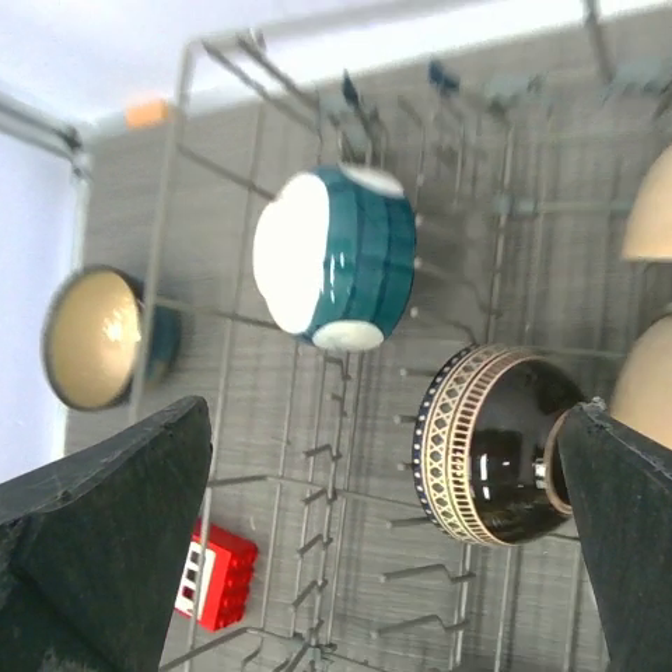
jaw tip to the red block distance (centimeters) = 36.4
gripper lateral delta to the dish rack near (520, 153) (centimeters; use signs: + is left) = -9.0
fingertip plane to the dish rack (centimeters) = 28.9
